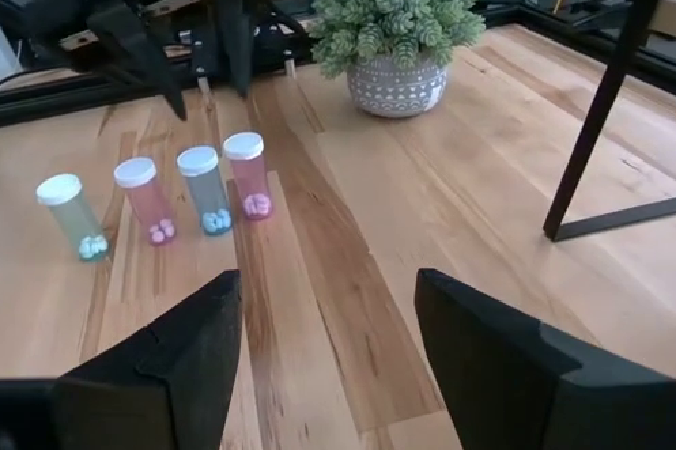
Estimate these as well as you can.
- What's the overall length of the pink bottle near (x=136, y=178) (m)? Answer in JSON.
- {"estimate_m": 0.065}
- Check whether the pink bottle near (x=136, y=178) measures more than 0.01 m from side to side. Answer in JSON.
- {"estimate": true}
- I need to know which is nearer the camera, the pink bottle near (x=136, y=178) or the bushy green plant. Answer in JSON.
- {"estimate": "pink bottle"}
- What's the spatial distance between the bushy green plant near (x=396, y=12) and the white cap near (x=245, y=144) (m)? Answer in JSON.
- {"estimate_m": 0.163}
